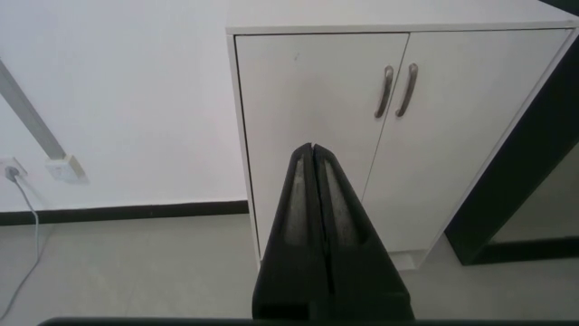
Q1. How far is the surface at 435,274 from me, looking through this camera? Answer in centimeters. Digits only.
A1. 91.6

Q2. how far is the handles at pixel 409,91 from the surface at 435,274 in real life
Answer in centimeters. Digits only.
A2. 70.3

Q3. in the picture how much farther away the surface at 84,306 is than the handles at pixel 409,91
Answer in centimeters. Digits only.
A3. 39.2

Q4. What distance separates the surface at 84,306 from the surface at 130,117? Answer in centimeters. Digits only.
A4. 55.5

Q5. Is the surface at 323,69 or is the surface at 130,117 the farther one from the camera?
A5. surface at 130,117

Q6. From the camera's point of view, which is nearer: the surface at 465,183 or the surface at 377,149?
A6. surface at 377,149

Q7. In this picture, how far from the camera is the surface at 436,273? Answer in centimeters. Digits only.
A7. 91.8

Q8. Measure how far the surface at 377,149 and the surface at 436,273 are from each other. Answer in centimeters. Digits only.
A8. 60.2

